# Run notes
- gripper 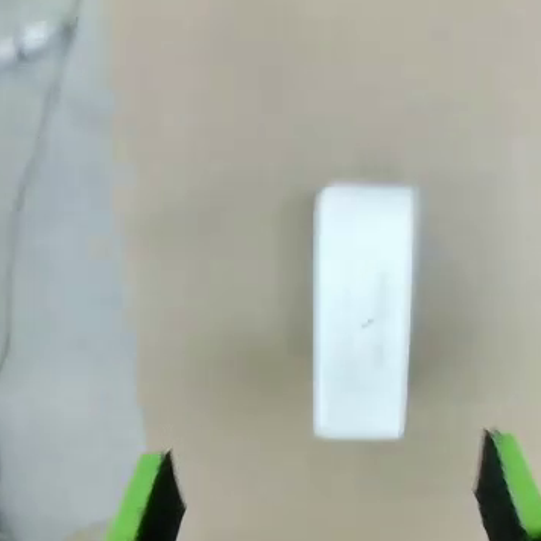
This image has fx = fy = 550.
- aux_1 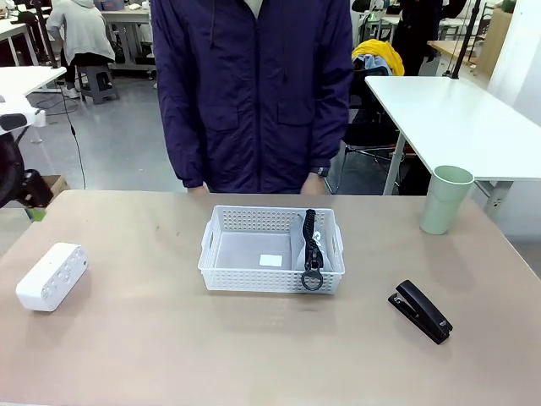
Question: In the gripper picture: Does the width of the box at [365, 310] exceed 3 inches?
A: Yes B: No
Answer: B

